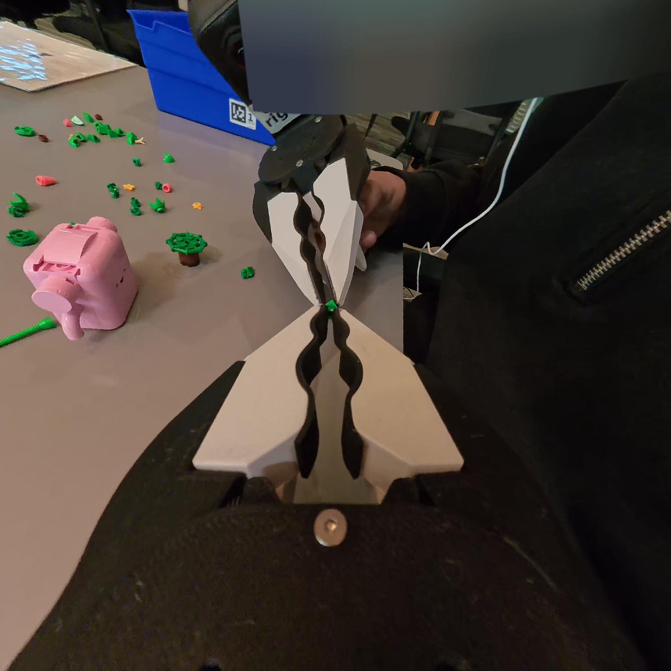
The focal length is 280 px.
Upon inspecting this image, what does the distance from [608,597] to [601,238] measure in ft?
0.571

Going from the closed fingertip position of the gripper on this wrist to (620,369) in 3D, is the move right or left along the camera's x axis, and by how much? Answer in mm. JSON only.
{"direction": "right", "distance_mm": 136}

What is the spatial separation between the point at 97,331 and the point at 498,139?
7.002 ft

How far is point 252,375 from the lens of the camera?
3.52 inches

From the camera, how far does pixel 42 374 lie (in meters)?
0.160

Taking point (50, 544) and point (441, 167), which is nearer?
point (50, 544)

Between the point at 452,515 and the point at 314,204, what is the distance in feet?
0.714

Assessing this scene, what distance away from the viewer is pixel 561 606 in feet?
0.136

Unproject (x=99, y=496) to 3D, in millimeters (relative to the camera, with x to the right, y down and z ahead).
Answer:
(-111, 76, 133)

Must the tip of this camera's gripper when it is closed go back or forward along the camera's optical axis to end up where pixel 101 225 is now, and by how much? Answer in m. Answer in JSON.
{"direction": "forward", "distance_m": 0.032}

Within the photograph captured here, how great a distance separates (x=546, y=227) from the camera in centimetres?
19.2

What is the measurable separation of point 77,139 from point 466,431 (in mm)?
474

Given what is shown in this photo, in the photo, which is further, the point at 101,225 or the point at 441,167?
the point at 441,167

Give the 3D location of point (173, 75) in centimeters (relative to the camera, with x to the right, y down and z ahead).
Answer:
(-23.1, -37.2, 40.3)

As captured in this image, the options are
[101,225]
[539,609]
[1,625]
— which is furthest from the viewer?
[101,225]

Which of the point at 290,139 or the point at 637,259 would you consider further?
the point at 290,139

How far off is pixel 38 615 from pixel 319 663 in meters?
0.145

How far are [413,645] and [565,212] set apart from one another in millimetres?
234

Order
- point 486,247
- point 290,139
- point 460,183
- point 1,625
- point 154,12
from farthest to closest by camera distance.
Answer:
point 154,12, point 460,183, point 486,247, point 290,139, point 1,625

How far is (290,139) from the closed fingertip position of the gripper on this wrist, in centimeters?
15.5

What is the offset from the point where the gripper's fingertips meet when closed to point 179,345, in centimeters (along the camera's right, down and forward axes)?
(-10.7, 2.1, 4.1)

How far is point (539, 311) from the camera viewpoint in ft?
0.586

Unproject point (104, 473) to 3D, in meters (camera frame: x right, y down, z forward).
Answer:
(-0.114, 0.068, 0.139)

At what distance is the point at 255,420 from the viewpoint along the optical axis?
0.244 ft

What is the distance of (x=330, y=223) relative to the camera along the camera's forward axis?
16.9 cm

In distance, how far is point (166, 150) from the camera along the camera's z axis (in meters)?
0.366

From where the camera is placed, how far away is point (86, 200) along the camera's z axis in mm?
263
